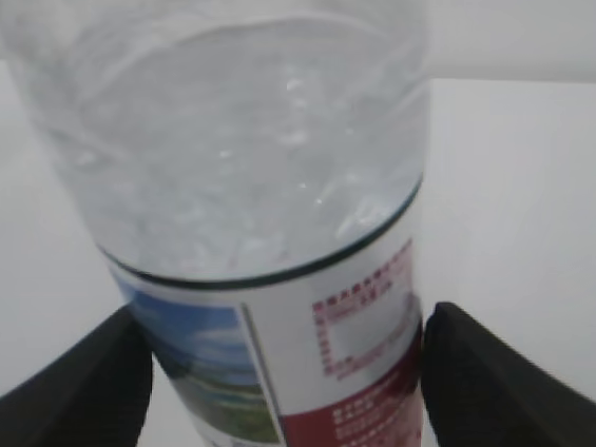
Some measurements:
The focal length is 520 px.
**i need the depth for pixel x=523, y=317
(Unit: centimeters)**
about 21.3 cm

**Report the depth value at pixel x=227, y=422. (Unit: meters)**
about 0.101 m

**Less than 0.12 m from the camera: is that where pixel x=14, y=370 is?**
no

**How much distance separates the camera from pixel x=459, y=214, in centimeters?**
about 26.7 cm

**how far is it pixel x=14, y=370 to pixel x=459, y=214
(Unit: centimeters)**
about 22.3 cm

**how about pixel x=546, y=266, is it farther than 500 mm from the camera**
no

